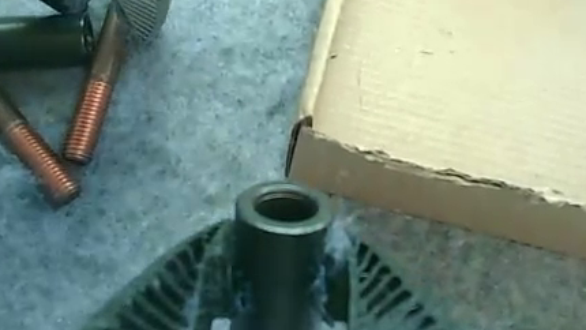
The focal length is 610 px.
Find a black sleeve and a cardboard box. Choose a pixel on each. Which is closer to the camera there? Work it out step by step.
Black sleeve: pixel (280, 304), depth ≈ 11.3 cm
Cardboard box: pixel (474, 198), depth ≈ 17.5 cm
Compare the depths: 11.3 < 17.5
Closer: black sleeve
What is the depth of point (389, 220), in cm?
20.6
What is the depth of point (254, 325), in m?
0.116
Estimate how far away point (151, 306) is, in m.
0.097
